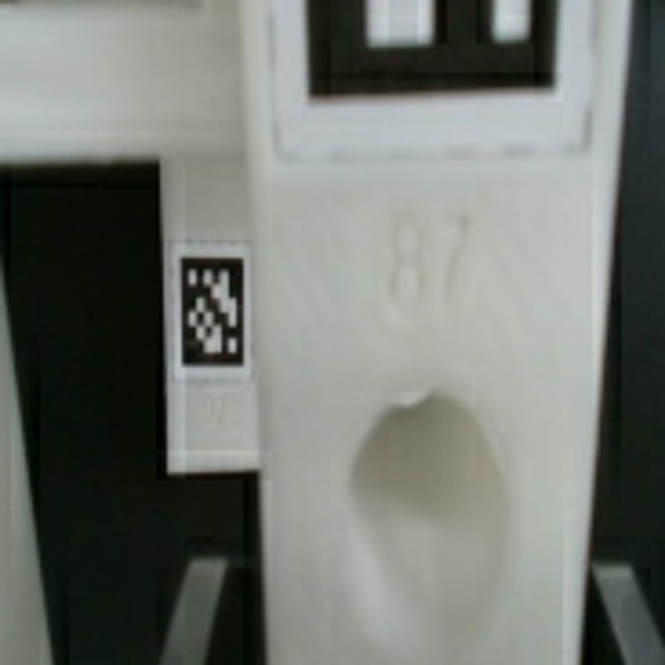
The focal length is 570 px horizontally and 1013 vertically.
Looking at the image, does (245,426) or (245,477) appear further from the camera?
(245,477)

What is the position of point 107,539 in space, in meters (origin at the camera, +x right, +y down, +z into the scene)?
(-0.087, 0.045, 0.230)

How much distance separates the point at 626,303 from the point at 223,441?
0.15 m

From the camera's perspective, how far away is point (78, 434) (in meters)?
0.23

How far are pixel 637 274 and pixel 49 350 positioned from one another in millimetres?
220

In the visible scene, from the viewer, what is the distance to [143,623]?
23.2 cm

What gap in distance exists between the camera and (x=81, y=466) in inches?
8.98

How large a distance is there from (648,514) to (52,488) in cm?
22.8

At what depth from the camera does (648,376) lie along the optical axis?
21.0 centimetres

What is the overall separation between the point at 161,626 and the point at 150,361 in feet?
0.19

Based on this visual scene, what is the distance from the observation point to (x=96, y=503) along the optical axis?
0.23m

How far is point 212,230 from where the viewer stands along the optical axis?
190 millimetres

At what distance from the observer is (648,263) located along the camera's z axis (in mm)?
206

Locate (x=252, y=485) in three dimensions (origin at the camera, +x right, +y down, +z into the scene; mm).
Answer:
(-31, 33, 224)

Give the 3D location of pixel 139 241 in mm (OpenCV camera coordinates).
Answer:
(-72, -19, 218)

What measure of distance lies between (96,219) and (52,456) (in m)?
0.06

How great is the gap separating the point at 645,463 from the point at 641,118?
0.239 feet

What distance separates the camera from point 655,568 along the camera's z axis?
0.22 metres

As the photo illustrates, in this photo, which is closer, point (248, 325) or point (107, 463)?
point (248, 325)

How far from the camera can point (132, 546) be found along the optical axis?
0.754 feet
